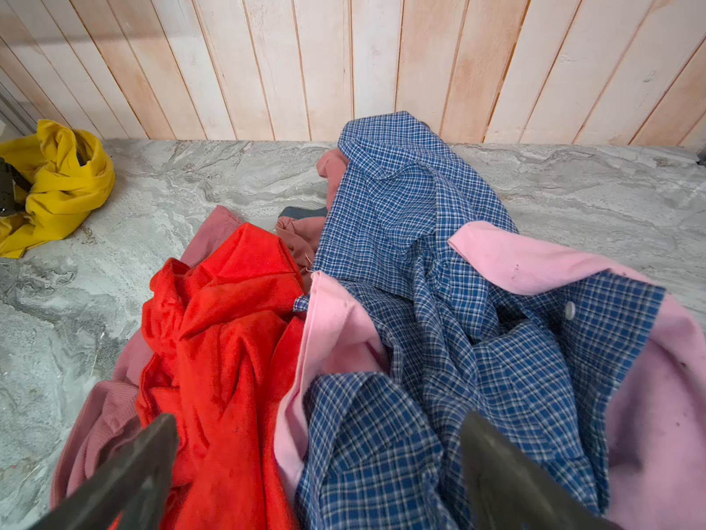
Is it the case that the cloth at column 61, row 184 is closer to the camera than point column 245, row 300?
No
